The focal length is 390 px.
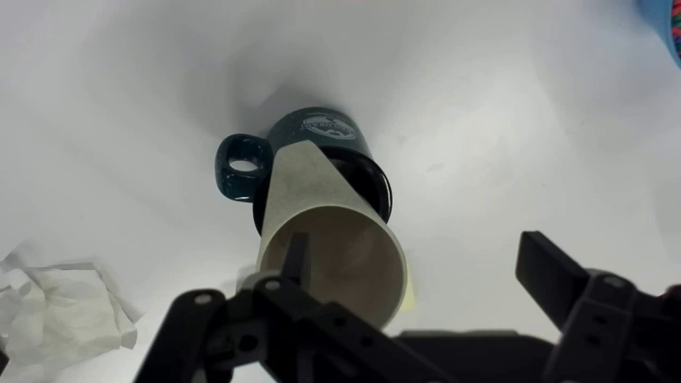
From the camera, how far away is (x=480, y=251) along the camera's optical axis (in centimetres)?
46.8

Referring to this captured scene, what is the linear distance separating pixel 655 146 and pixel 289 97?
38.6 cm

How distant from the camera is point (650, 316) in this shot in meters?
0.11

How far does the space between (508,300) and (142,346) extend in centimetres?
47.6

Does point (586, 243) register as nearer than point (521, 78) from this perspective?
No

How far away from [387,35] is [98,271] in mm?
372

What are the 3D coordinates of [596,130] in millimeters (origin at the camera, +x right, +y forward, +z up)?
(254, 392, 64)

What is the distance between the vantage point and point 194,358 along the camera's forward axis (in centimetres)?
8.6

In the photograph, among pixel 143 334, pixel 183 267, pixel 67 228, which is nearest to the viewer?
pixel 67 228

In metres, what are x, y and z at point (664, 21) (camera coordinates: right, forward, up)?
(0.242, 0.295, 0.131)

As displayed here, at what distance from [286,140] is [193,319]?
0.21m

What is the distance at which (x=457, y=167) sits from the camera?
0.40 m

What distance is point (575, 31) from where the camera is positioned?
0.33 metres

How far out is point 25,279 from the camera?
39.8cm

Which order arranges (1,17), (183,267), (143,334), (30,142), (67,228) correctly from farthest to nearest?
(143,334) > (183,267) > (67,228) > (30,142) > (1,17)

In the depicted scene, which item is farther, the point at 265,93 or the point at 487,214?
the point at 487,214

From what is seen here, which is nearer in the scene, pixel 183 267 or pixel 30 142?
pixel 30 142

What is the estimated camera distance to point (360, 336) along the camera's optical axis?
0.09m

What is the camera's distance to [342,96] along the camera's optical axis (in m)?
0.34

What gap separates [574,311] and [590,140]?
0.37m

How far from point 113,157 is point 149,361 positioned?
309 millimetres

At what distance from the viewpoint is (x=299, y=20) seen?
30.0 centimetres

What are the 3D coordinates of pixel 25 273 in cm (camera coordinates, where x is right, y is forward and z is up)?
(-32.3, 39.7, -8.1)
